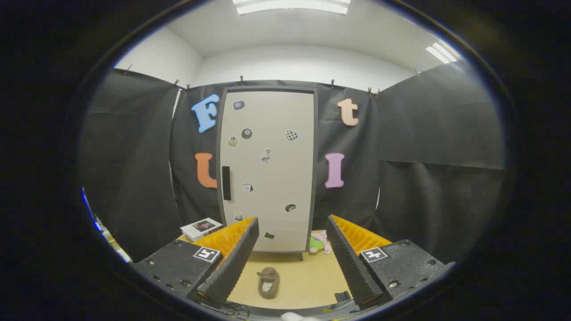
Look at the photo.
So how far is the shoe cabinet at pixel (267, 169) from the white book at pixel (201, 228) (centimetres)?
68.3 cm
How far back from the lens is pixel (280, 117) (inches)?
21.0 in
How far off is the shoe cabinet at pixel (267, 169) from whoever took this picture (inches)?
21.6 in
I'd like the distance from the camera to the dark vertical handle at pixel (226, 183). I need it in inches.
20.7 in
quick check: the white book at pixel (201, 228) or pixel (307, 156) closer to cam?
pixel (307, 156)
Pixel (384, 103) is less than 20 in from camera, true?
nope
